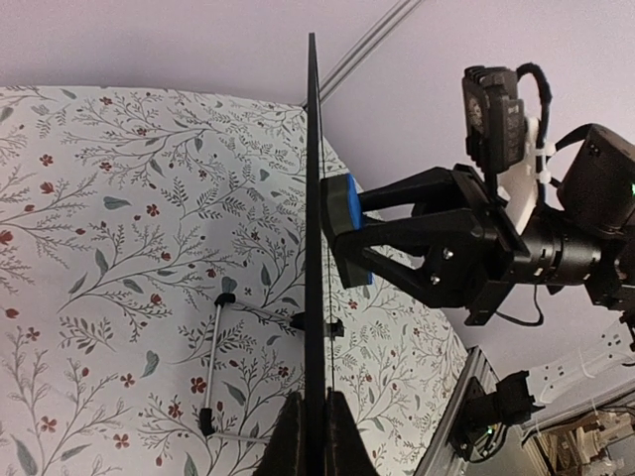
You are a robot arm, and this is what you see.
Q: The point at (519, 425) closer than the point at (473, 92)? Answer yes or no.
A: no
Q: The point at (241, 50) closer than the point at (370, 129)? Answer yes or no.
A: yes
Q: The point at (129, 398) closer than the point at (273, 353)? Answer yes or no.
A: yes
